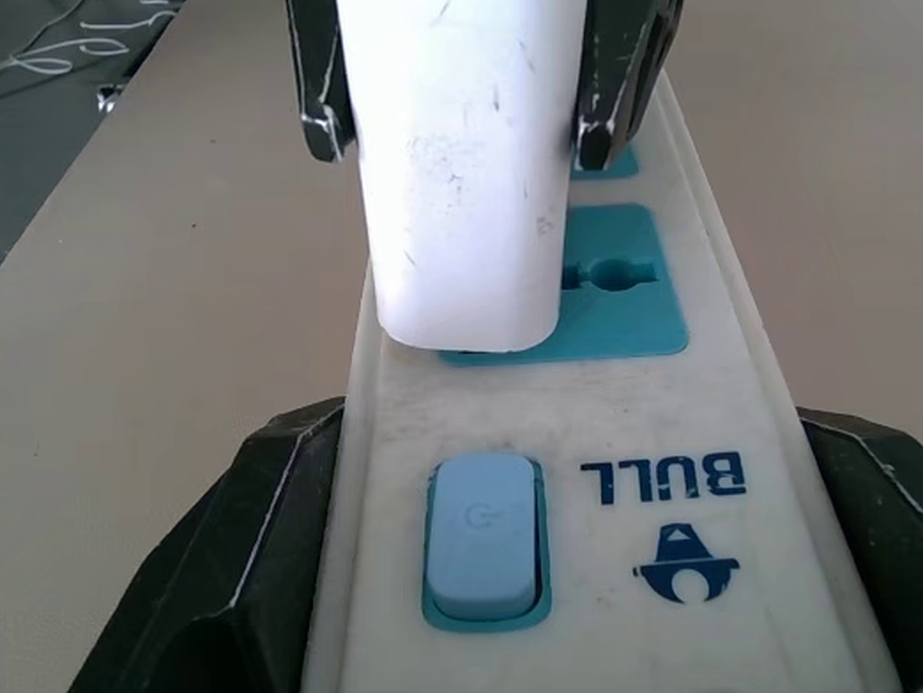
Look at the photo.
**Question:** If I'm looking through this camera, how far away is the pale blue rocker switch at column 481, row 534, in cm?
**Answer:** 7.4 cm

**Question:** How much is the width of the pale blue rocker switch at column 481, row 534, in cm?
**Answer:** 1.2 cm

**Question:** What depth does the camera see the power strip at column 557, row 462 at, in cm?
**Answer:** 8.3 cm

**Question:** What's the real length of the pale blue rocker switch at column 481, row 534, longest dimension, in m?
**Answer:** 0.018 m

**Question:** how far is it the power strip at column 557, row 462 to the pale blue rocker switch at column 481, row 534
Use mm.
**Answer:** 14 mm

